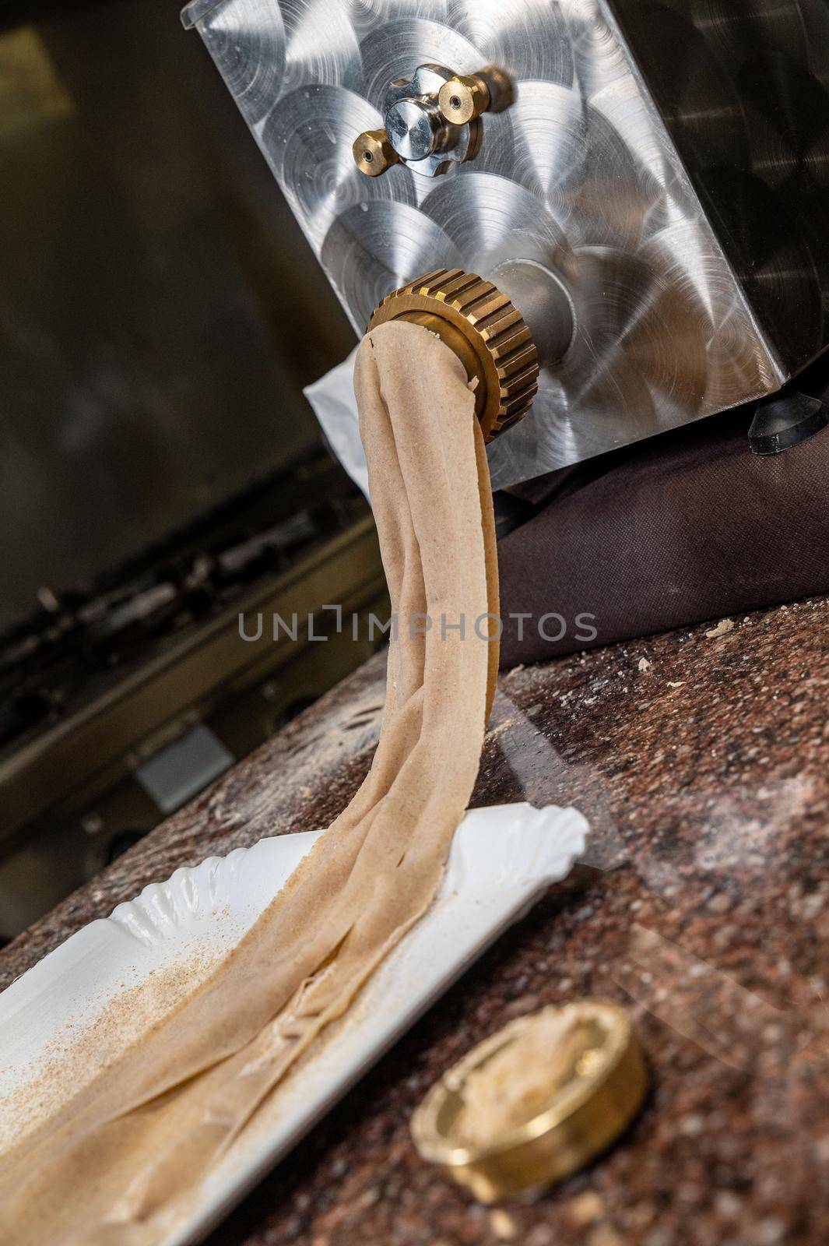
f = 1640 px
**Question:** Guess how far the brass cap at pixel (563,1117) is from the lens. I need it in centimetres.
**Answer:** 42.5 cm

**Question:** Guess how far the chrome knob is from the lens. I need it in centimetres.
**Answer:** 62.9 cm

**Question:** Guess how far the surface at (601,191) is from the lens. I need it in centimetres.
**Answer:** 61.4 cm

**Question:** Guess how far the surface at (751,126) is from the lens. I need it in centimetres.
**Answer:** 63.5 cm

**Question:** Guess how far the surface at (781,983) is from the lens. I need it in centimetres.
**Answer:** 46.3 cm

